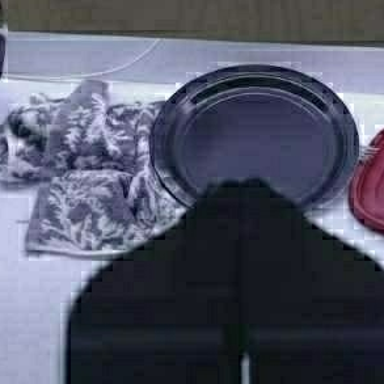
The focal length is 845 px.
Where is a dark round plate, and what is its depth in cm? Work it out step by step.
Pixel: (254, 131)
Opposite edges: (151, 134), (358, 136)
Size in the image = √((358 − 151)² + (136 − 134)²) = 207 px
Actual size ≈ 21.3 cm
Depth = focal length × actual size ÷ size in the image = 845 × 21.3 ÷ 207 = 86.9 cm
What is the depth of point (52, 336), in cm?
72.2
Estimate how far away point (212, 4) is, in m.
0.486
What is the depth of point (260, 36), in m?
0.499
